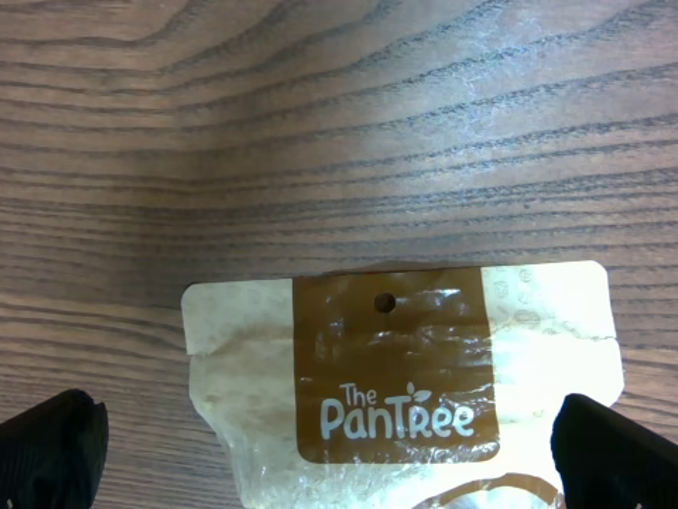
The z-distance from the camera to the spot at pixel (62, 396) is 8 cm.
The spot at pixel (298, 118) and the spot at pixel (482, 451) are 13 cm apart.
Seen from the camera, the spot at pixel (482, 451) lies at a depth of 16 cm.
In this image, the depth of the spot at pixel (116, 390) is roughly 19 cm.
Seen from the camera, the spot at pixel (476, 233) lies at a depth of 17 cm.
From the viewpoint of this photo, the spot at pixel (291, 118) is 16 cm away.
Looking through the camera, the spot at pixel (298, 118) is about 16 cm away.
